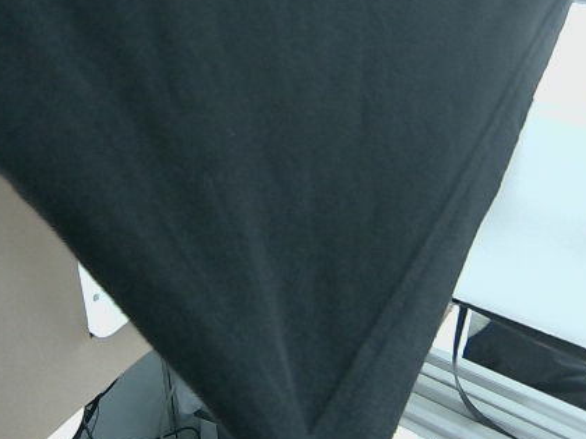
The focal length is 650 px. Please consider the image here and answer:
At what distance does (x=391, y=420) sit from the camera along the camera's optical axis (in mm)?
181

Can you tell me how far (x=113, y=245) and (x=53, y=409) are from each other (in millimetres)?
362

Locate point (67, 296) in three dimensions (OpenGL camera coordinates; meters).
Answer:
(-0.152, -0.052, -0.438)

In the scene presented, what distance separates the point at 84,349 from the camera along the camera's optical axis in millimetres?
471

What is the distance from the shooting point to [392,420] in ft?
0.595

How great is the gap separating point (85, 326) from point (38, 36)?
0.338m

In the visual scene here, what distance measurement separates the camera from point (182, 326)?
0.494 ft

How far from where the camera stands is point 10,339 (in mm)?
406

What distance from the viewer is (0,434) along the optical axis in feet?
1.396

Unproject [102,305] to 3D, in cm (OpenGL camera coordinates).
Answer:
(-13.6, -6.2, -46.2)

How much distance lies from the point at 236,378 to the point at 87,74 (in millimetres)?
86

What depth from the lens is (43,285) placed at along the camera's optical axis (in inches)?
16.37

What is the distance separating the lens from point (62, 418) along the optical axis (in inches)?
18.69

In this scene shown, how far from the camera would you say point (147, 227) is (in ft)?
0.514

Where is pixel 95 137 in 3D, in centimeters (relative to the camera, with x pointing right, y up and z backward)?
(-4.9, 2.0, -15.9)
